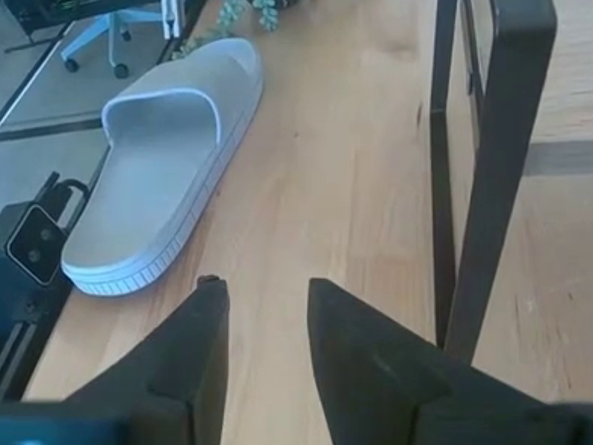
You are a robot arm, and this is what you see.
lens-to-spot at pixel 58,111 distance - 215.2 cm
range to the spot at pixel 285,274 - 29.6 cm
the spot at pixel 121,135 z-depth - 37.4 cm
